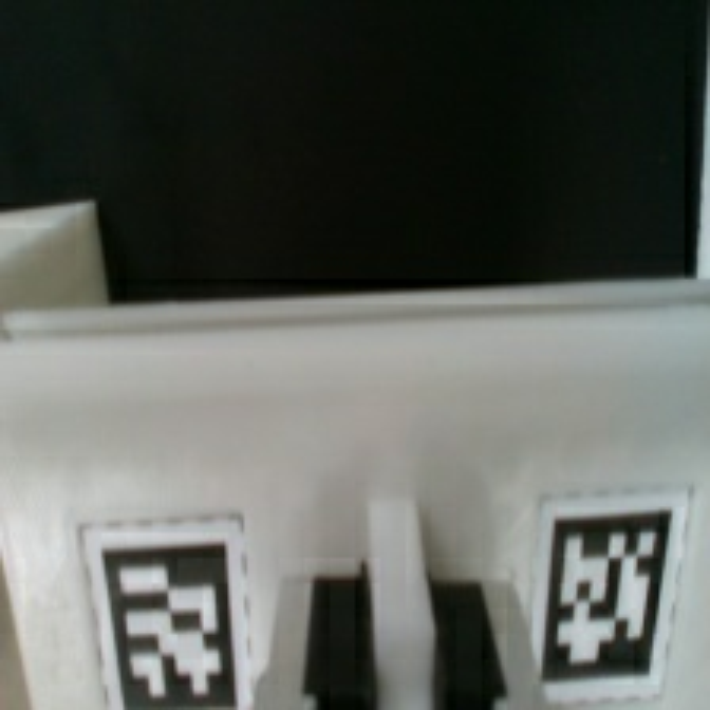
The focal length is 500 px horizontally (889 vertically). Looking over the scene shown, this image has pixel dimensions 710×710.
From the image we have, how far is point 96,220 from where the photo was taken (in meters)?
0.14

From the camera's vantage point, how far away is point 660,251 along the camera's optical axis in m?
0.15

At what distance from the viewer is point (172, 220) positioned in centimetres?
13.9

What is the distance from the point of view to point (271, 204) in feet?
0.46

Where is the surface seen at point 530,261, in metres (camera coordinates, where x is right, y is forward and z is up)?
(0.049, 0.145, 0.014)

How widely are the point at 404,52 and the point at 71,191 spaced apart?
0.303 ft

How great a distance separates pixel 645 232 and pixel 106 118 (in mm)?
151

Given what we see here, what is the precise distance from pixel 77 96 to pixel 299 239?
61 mm

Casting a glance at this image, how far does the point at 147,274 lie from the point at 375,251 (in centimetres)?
6.4

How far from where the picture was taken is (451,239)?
14.3 cm

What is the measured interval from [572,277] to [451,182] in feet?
0.13

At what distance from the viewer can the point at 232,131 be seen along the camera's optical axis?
0.445 feet

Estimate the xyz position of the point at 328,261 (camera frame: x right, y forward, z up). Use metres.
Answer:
(-0.009, 0.143, 0.014)

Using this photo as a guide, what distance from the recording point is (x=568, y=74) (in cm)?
13.7

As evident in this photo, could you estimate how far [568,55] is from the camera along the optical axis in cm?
13.6

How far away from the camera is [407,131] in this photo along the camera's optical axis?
0.14 m

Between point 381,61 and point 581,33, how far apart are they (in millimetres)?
54

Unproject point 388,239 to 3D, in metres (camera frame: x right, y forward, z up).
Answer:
(0.008, 0.142, 0.018)
